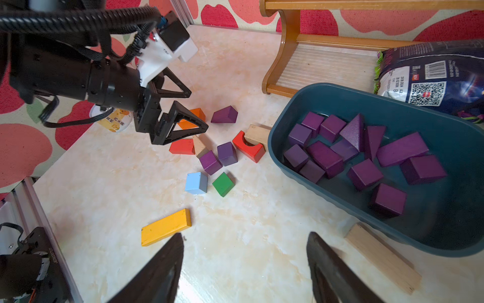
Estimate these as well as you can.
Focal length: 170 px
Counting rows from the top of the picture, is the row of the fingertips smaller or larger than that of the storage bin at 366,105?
larger
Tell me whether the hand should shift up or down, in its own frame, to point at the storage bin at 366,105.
up
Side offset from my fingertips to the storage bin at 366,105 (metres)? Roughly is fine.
right 0.19 metres
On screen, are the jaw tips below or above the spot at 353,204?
below
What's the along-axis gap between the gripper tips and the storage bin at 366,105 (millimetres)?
205 millimetres
